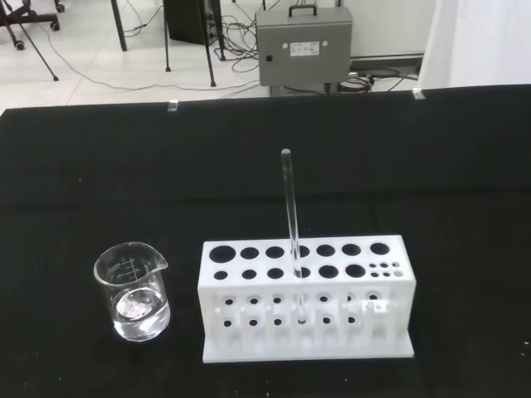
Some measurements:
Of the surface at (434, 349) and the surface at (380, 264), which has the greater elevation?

The surface at (380, 264)

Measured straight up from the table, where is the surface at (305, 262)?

8.8 centimetres

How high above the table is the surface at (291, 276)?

8.8 centimetres

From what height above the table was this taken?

48.8 centimetres

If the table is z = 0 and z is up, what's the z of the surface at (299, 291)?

7.5 centimetres

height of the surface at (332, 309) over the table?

2.8 centimetres

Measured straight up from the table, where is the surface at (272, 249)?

8.2 centimetres

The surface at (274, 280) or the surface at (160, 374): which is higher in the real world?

The surface at (274, 280)

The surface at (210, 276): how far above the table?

8.9 centimetres

